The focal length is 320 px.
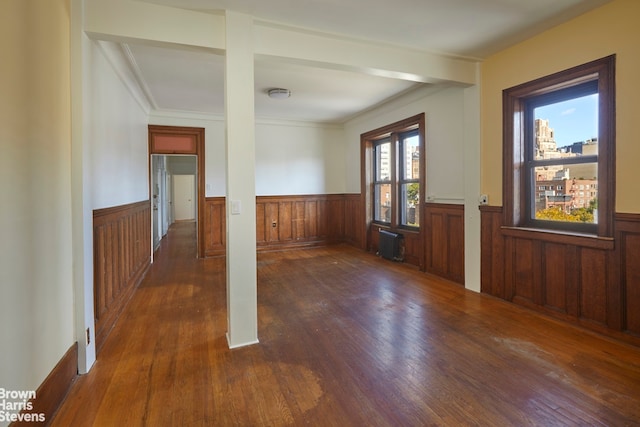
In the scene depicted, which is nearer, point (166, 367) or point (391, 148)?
point (166, 367)

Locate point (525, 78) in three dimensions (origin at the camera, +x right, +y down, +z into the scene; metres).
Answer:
(2.06, -1.35, 3.17)

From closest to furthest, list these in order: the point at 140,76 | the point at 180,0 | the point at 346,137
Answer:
the point at 180,0 → the point at 140,76 → the point at 346,137

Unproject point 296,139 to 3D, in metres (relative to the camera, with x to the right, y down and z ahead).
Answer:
(-0.50, -1.58, 6.73)

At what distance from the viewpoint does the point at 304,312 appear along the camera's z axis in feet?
10.6

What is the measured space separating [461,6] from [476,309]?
2.79 metres

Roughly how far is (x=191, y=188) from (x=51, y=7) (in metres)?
12.6

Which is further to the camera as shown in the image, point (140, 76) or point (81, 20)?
point (140, 76)

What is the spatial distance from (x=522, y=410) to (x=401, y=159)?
4.18 metres

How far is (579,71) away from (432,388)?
2.89m

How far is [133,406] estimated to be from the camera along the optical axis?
181cm

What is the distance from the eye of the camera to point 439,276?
4.42 metres

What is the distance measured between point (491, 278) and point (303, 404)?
275 cm

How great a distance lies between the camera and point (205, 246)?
5.90 metres

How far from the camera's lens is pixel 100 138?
2.70 meters

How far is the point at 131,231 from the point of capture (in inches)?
152

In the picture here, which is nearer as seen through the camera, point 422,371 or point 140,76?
point 422,371

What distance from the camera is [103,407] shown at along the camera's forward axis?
5.92ft

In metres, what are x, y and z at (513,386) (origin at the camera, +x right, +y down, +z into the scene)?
(1.21, 1.08, 1.97)

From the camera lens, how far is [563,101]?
301 centimetres

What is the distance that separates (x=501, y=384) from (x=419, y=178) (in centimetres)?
324

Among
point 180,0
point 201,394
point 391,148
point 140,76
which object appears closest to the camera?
point 201,394

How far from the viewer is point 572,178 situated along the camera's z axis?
2934 mm
